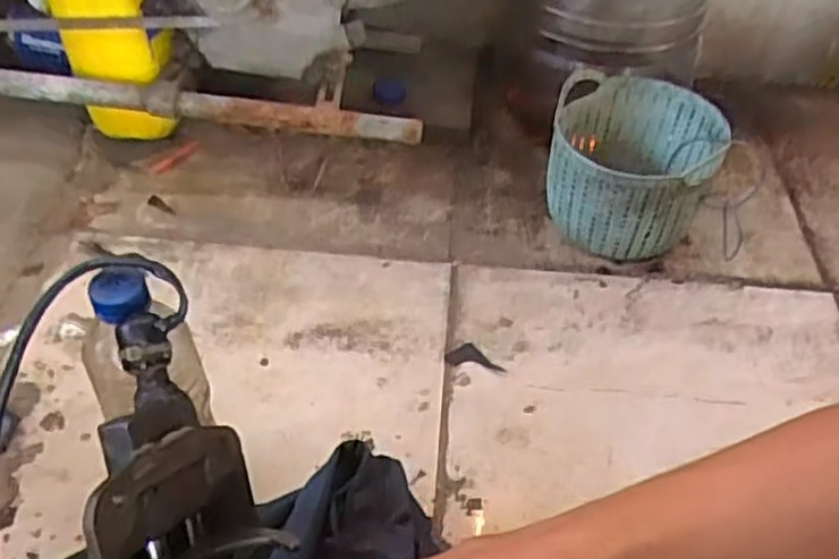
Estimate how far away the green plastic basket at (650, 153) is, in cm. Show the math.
Opposite edges: (630, 74), (630, 263)
Real span ~ 20.2 cm
Span in pixels = 263 - 74 = 189 px
Focal length ~ 790 px
Depth = focal length * real span / span in pixels = 790 * 20.2 / 189 = 84.4 cm
